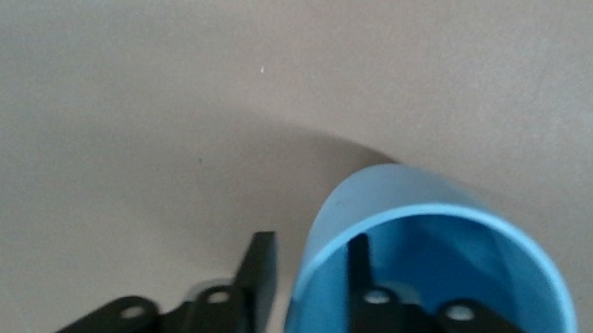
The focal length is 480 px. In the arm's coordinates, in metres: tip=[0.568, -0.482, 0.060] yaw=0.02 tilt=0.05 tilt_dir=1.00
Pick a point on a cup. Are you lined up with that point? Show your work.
Cup: at (435, 242)
Where the gripper would land: (309, 280)
Error right in the image ≈ 0.053 m
Error up in the image ≈ -0.004 m
Image right, in the arm's axes = (cos(yaw), sin(yaw)) = (cos(0.02), sin(0.02)) = (1.000, 0.020)
Image up, in the arm's axes = (-sin(yaw), cos(yaw)) = (-0.020, 1.000)
Move = error right × image right + error up × image up = 0.053 × (1.000, 0.020) + (-0.004) × (-0.020, 1.000) = (0.053, -0.003) m
Goal = tip + move = (0.568, -0.482) + (0.053, -0.003) = (0.621, -0.485) m
Distance to move = √(0.053² + (-0.003)²) = 0.053 m
Lined up (within 0.02 m)? 0.053 ≥ 0.02, so no
